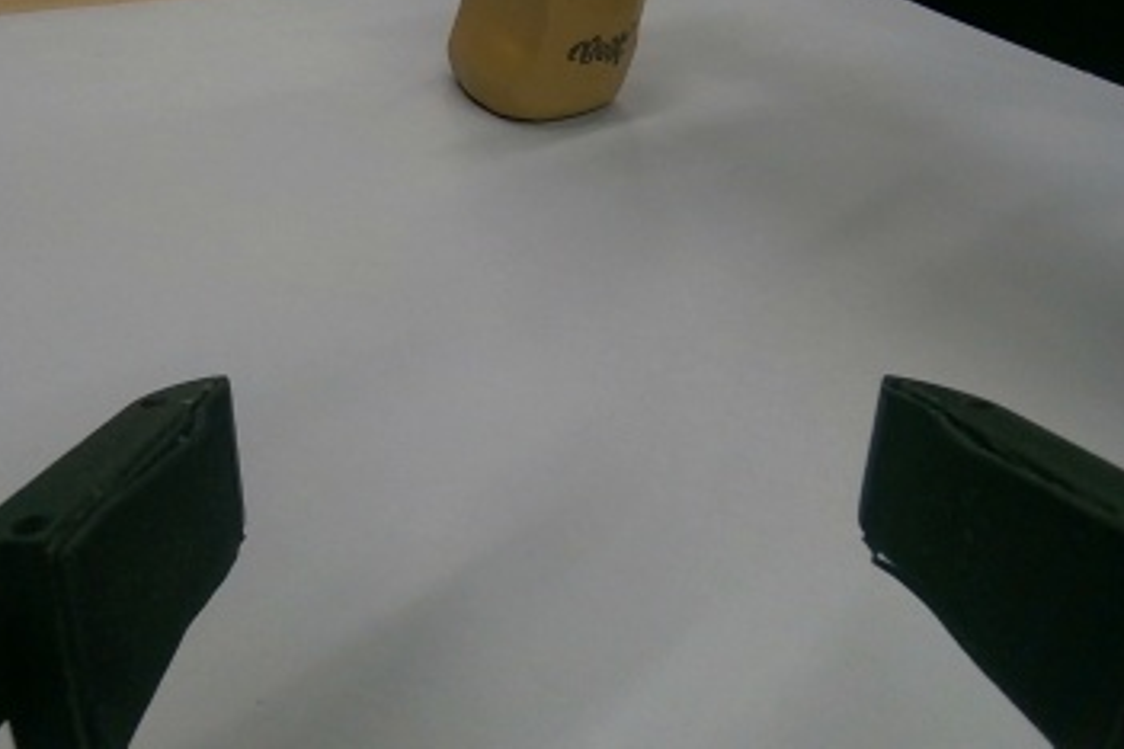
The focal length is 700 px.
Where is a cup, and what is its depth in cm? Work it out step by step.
Position in the image: (542, 56)
Edges: (449, 51), (632, 51)
Size in pixels = 632 - 449 = 183 px
Actual size ≈ 8.1 cm
Distance from the camera = focal length * actual size / size in pixels = 700 * 8.1 / 183 = 31.0 cm
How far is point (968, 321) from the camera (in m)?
0.254
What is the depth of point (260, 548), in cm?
15.5
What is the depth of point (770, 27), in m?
0.448
